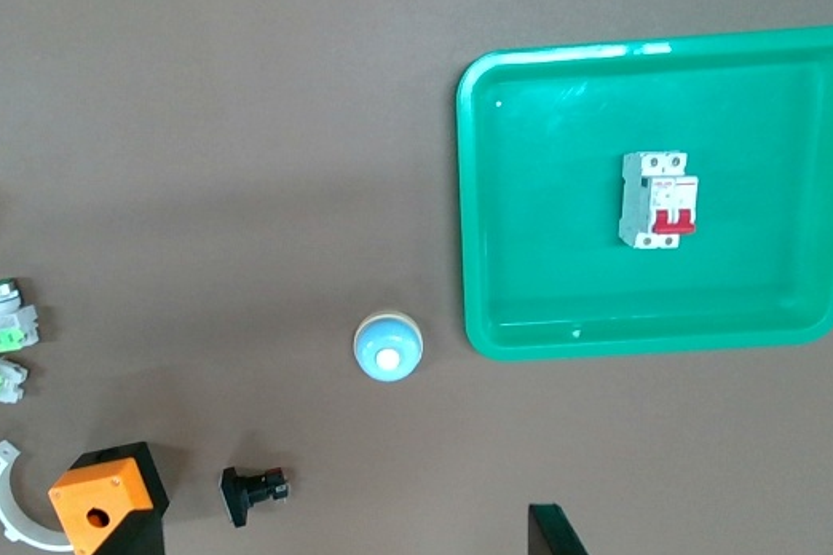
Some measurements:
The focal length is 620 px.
Can the hand, opened 2 centimeters, get around the white rectangular circuit breaker near <661, 193>?
[1] No
[2] Yes

1

Looking at this photo, what's the depth of the white rectangular circuit breaker near <661, 193>?
[1] 47.6 centimeters
[2] 29.7 centimeters

1

